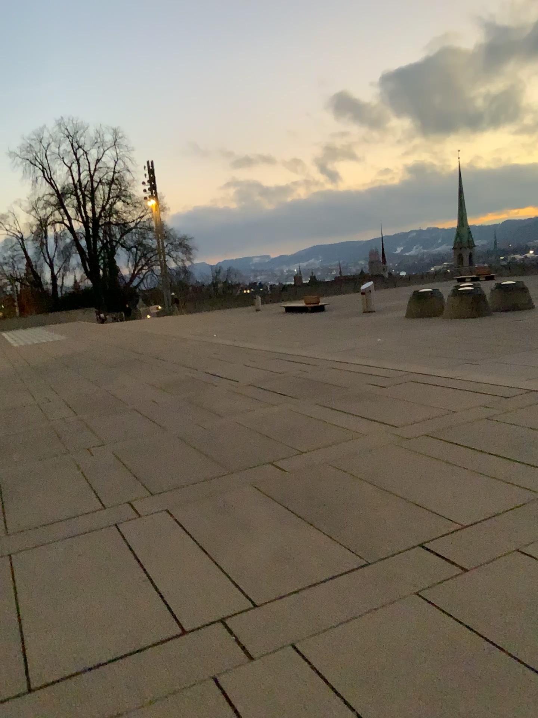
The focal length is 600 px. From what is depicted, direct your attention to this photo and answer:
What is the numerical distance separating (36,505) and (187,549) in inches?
68.5

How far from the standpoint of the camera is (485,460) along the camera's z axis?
4785 millimetres

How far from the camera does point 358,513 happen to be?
417 centimetres

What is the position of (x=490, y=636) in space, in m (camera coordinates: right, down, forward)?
(1.00, 1.29, 2.69)

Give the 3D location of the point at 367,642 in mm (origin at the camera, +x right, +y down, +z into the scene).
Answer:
(458, 1342, 2750)

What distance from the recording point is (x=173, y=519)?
4426 millimetres

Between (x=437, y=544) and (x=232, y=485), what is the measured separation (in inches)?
75.1

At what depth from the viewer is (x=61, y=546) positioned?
4.13 meters

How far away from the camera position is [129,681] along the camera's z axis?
2676 mm

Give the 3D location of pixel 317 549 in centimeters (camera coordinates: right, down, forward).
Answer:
(30, 123, 371)

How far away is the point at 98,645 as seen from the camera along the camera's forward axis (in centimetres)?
297

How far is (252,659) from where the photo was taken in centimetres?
273

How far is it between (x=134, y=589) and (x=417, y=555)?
5.46 ft

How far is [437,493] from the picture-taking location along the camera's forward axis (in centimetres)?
432

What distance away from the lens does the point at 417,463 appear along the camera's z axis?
16.3ft
